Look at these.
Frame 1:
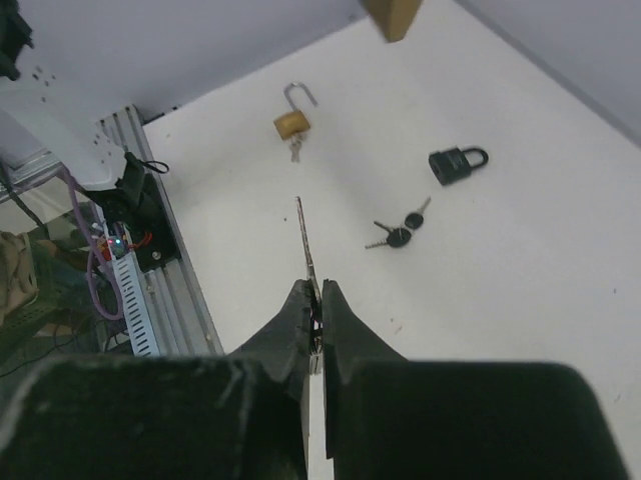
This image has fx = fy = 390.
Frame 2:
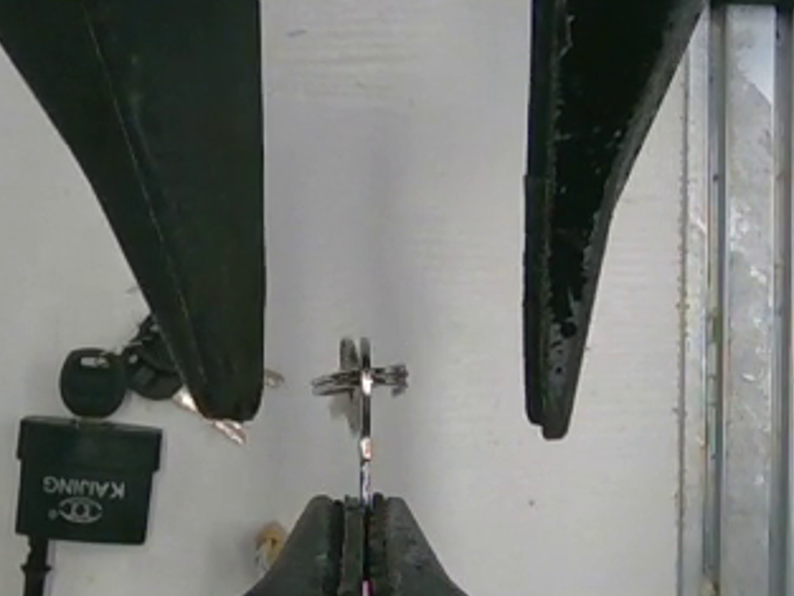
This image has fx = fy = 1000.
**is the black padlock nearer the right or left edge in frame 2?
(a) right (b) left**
(b)

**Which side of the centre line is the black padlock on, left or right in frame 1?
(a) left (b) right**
(b)

